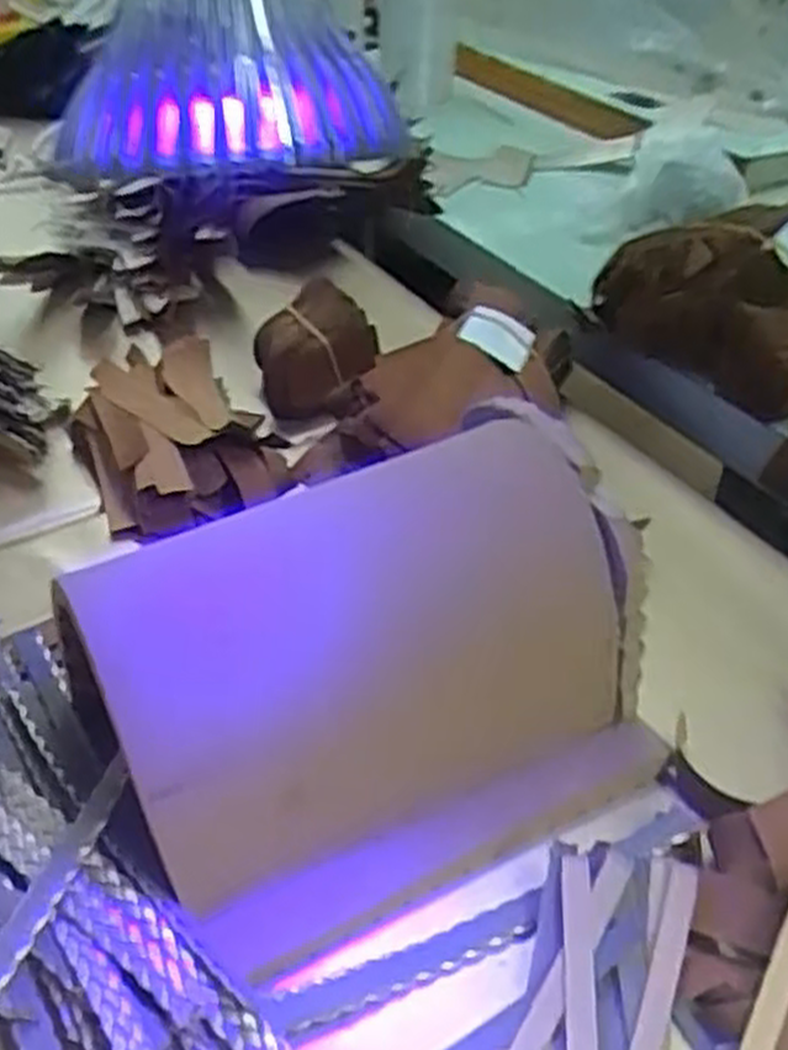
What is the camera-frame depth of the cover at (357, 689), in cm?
36.1
